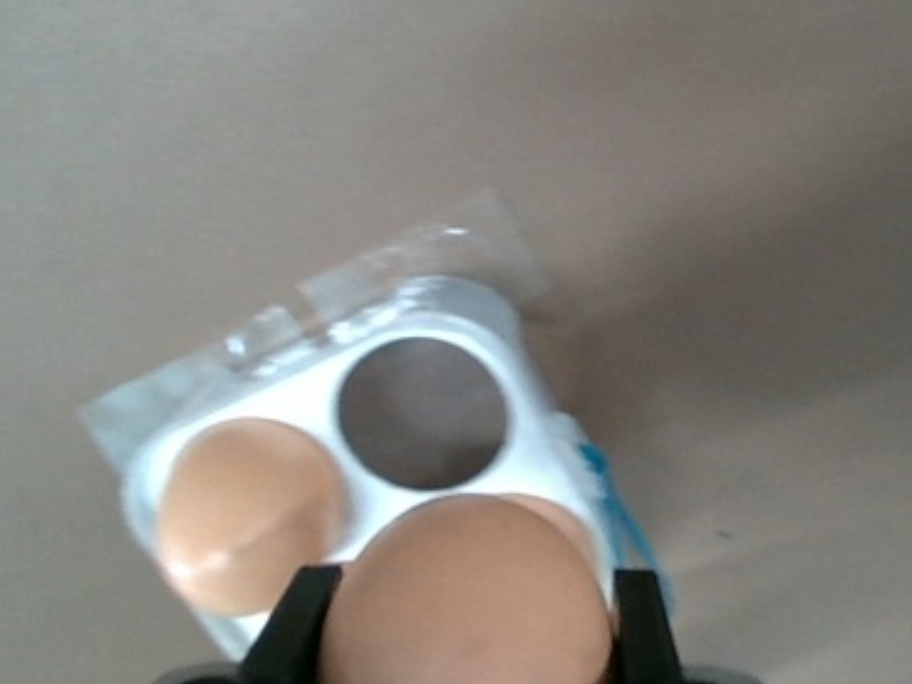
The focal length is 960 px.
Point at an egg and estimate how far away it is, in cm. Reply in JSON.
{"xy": [464, 657], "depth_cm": 12.6}
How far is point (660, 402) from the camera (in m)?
0.257
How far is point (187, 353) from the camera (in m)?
0.256
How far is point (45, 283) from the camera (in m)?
0.251
